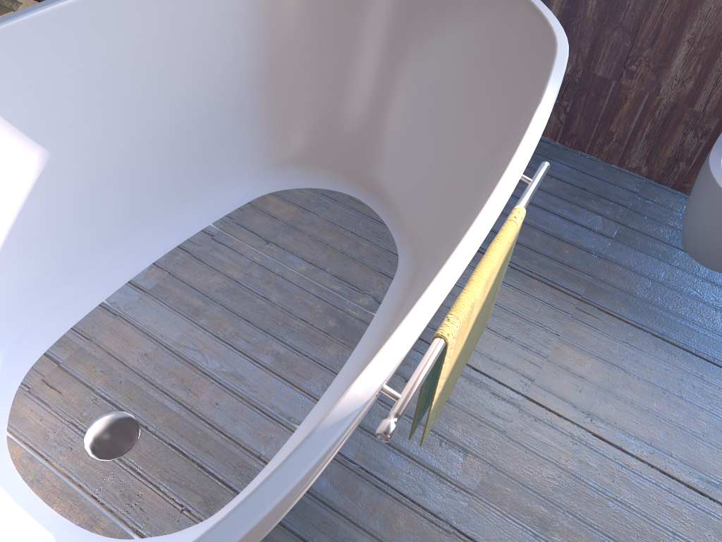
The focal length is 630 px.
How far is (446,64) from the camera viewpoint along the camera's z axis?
1845 millimetres

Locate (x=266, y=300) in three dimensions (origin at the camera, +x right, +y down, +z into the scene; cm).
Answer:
(-26, 8, 172)

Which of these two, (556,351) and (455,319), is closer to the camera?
(455,319)

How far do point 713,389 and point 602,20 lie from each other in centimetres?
116

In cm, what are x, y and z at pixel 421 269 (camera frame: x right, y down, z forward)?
(17, 0, 176)

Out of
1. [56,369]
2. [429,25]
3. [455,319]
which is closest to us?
[455,319]

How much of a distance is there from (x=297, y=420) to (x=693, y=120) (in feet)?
5.09

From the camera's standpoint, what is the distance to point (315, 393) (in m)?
1.54

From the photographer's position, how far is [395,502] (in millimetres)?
1368

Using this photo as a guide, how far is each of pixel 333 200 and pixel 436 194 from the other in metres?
0.35

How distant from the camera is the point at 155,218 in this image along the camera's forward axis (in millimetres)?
1819

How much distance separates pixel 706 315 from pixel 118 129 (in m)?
1.71

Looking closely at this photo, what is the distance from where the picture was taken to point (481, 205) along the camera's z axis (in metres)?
1.21

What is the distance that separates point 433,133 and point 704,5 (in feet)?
2.76

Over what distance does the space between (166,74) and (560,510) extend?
148cm

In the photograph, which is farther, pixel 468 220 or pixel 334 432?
pixel 468 220

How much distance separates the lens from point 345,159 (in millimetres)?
2063

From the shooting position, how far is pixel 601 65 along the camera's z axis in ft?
6.73

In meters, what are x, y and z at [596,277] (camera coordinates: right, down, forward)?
(0.70, 0.02, 1.86)

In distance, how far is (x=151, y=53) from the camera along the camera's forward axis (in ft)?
5.44

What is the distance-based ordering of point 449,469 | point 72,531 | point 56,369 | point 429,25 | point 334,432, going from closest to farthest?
point 334,432, point 72,531, point 449,469, point 56,369, point 429,25

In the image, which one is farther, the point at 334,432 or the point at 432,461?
the point at 432,461

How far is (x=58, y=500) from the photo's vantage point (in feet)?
4.35
